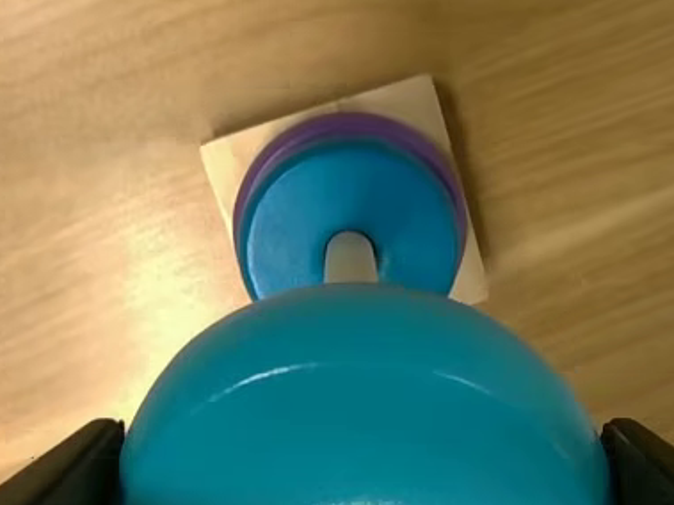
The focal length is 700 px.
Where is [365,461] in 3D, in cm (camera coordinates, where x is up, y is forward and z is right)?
(-2.2, 7.5, 0.3)

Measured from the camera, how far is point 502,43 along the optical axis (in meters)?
0.249

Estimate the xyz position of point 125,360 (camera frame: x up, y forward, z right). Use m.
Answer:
(-0.043, 0.280, -0.084)

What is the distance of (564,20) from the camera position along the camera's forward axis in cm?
24.7

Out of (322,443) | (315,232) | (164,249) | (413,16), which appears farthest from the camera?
(164,249)

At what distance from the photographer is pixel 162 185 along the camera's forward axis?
262mm

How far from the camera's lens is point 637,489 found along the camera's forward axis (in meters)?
0.074

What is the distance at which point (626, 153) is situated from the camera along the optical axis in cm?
25.9

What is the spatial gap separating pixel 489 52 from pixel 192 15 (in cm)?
10.8

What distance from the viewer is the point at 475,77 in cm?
25.2

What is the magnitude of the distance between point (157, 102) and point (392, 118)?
0.088m

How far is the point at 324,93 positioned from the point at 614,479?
7.69 inches

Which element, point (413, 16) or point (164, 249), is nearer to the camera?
point (413, 16)

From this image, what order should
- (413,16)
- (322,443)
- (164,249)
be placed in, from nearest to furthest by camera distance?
1. (322,443)
2. (413,16)
3. (164,249)

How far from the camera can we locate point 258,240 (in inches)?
7.75

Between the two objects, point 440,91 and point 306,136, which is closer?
point 306,136

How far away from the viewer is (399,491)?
0.249ft

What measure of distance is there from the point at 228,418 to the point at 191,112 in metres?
0.196

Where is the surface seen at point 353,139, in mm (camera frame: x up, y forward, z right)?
(33, 202, 5)

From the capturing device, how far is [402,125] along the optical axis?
227 millimetres

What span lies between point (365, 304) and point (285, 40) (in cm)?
18.8

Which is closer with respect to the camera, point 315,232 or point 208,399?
point 208,399

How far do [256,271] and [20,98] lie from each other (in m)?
0.125
